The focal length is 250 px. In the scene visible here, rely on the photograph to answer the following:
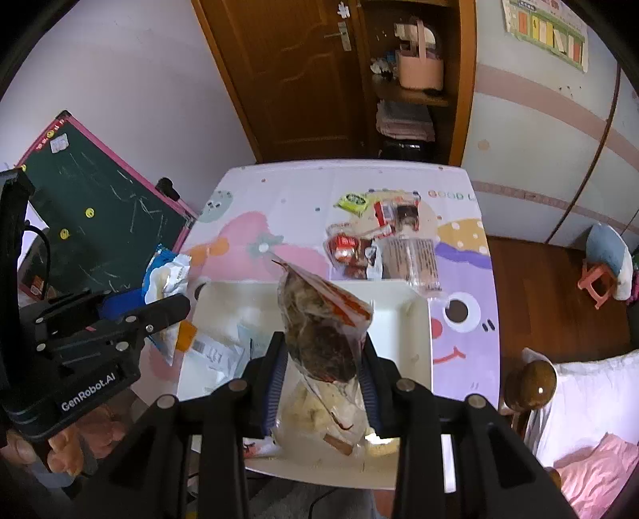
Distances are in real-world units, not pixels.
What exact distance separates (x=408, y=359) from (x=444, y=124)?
3.142 feet

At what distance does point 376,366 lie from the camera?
8.9 centimetres

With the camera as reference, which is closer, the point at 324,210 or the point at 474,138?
the point at 324,210

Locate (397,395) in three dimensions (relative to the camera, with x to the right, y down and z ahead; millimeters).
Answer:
(26, 40, 72)

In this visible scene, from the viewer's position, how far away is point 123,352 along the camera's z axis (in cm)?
7.9

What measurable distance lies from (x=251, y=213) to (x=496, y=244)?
1269 millimetres

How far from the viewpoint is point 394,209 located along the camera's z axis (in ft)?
1.49

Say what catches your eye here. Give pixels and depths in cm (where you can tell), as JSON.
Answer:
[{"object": "white tray", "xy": [415, 319], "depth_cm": 31.1}, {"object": "soft clear snack bag", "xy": [319, 331]}]

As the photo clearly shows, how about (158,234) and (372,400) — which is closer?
(372,400)

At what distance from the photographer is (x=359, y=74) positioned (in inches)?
41.00

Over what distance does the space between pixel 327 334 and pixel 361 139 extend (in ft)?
5.48

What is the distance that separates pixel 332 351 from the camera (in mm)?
104

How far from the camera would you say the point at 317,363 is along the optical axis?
4.19 inches

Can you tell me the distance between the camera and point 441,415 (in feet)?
0.21

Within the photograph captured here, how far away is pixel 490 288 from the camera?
0.34 m

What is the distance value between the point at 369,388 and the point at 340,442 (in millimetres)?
252

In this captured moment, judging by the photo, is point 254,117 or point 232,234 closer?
point 232,234

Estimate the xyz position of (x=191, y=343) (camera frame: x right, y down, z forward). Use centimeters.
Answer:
(-17.1, 9.1, 28.4)
